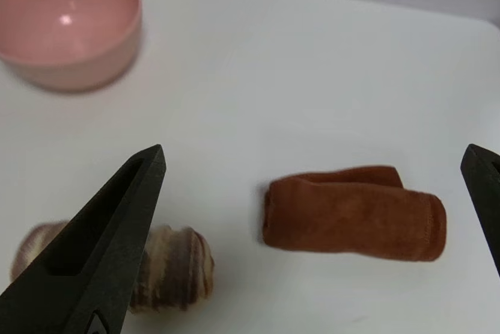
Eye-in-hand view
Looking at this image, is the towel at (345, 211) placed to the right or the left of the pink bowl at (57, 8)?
right
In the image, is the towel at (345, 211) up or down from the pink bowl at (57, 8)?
down
